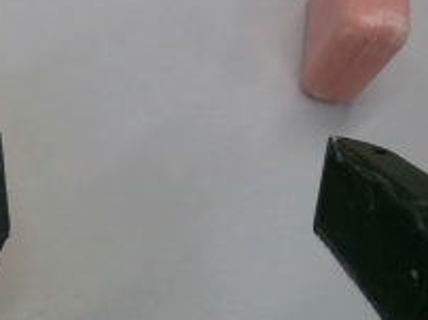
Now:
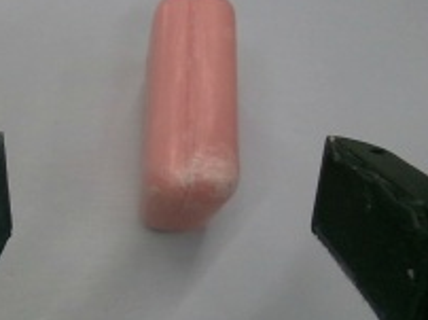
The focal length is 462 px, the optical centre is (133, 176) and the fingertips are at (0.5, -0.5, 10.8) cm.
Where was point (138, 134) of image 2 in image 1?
[299, 35]
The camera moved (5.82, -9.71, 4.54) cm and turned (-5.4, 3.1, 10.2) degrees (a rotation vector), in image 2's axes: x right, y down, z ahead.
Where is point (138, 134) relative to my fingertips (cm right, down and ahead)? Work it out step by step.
Match in image 1: (299, 35)
Lens distortion: small
Corrected for the turn = (299, 35) rotated by (5.4, -3.1, -10.2) degrees = (245, -37)
Parallax in y = -37 − 134 = -171 px
Pixels from centre = -37 − 176 = -213 px
Depth = (focal length × move down − pixels from centre × move ahead) / parallax = (462 × (-9.71) − (-213) × 4.54) / (-171) = (-4486.02 − (-967.02)) / (-171) = -3519 / (-171) = 20.6 cm
Right of the camera = (x − centre x) × depth / focal length = (138 − 133) × 20.6 / 462 = 0.2 cm
Down from the camera = (y − centre y) × depth / focal length = (134 − 176) × 20.6 / 462 = -1.9 cm
From the fingertips = (right, down, depth) − fingertips = (0.2, -1.9, 20.6) − (0.5, -0.5, 10.8) = (-0.3, -1.4, 9.8) cm
Between the fingers? no
